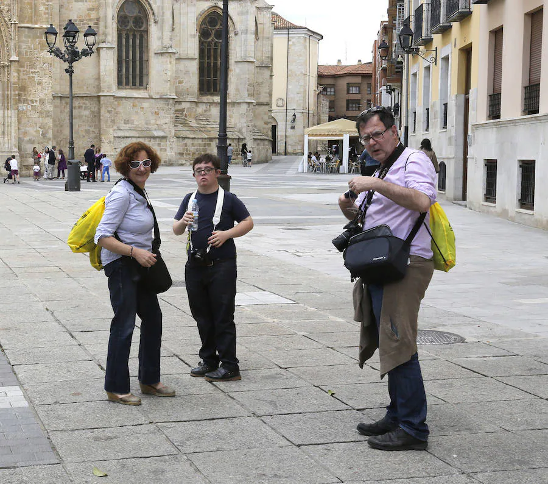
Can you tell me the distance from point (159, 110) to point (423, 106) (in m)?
25.4

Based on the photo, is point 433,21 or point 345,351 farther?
point 433,21

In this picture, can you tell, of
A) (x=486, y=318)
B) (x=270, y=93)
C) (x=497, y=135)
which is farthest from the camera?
(x=270, y=93)

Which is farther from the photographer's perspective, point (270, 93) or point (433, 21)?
point (270, 93)

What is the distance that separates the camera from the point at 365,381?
560 centimetres

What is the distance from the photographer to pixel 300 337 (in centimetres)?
697

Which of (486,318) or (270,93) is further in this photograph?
(270,93)

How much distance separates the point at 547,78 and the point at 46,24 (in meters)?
29.5

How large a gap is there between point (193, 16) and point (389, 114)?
5097 centimetres

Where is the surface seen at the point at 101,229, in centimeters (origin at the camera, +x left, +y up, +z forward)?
(102, 7, 502)

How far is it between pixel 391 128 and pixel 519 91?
46.8ft

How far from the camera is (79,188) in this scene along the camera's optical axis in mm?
27719

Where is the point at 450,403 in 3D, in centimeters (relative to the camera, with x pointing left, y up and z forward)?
(-107, -98, 513)

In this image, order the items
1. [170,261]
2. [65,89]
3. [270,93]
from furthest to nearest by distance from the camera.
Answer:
[270,93]
[65,89]
[170,261]

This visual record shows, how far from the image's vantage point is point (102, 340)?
6773 millimetres

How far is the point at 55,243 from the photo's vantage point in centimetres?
1349

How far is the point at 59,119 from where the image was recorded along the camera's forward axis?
47031 mm

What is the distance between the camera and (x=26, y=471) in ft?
12.9

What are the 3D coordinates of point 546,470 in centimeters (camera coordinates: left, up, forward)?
(-130, -108, 402)

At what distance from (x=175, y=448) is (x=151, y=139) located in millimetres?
46229

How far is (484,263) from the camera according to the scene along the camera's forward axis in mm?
11438

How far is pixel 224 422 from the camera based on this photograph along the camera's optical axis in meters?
4.74

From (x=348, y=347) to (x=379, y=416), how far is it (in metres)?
1.72
